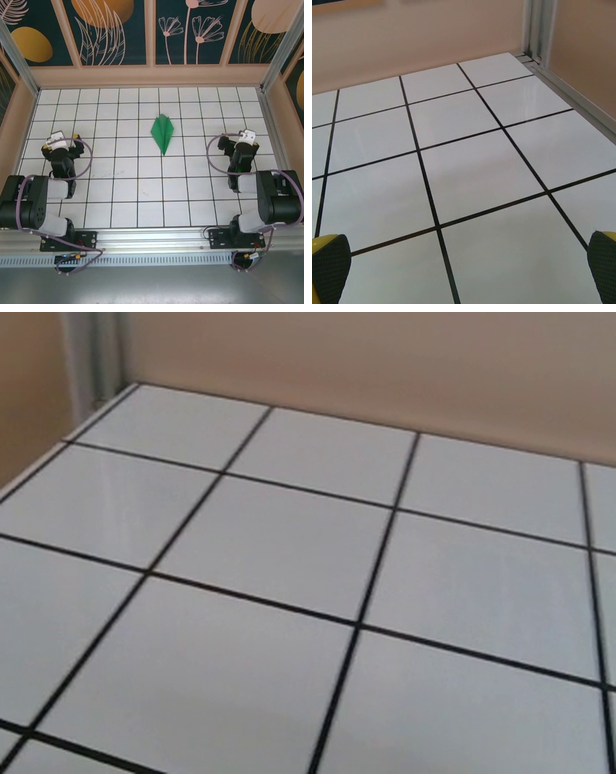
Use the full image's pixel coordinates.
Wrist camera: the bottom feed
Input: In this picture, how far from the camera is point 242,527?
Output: 35.2 centimeters.
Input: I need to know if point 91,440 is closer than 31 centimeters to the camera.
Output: No.
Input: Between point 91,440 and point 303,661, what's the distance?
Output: 22.7 centimeters.
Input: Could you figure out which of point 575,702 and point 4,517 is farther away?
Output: Point 4,517.
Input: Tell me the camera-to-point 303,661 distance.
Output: 27.7 centimeters.
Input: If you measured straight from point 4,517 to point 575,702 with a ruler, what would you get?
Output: 28.3 centimeters.
